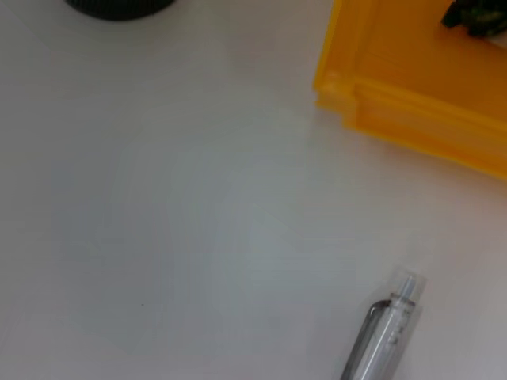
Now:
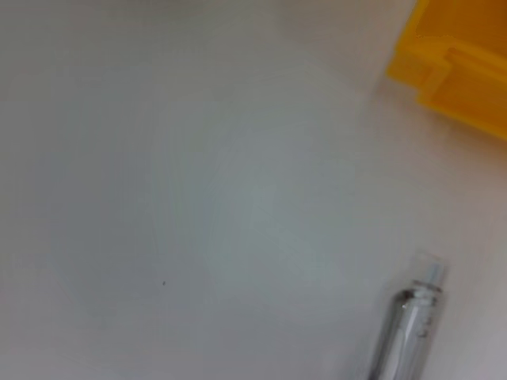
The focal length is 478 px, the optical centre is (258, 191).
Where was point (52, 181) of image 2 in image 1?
[35, 218]
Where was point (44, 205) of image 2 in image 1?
[30, 240]
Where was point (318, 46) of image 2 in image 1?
[259, 79]
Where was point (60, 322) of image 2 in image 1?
[51, 341]
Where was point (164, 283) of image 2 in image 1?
[139, 299]
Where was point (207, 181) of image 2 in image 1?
[171, 206]
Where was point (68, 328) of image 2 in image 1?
[58, 346]
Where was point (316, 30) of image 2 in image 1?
[257, 65]
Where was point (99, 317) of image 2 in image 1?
[85, 335]
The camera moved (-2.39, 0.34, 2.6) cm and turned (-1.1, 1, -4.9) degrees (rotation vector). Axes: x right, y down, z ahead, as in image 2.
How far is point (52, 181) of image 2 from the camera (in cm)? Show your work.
Match in image 1: (35, 218)
Lens distortion: small
With the camera's turn undone = (35, 218) rotated by (1.1, -1, 4.9) degrees = (24, 189)
Parallax in x = 24 - 52 = -28 px
Pixels from centre = 24 - 258 = -234 px
Depth = (focal length · move right - pixels from centre · move ahead) / parallax = (478 · (-2.39) - (-234) · 2.6) / (-28) = (-1142.42 - (-608.4)) / (-28) = -534.02 / (-28) = 19.1 cm
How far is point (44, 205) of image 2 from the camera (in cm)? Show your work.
Match in image 1: (30, 240)
Lens distortion: small
With the camera's turn undone = (30, 240) rotated by (1.1, -1, 4.9) degrees = (17, 211)
Parallax in x = 17 - 44 = -27 px
Pixels from centre = 17 - 258 = -241 px
Depth = (focal length · move right - pixels from centre · move ahead) / parallax = (478 · (-2.39) - (-241) · 2.6) / (-27) = (-1142.42 - (-626.6)) / (-27) = -515.82 / (-27) = 19.1 cm
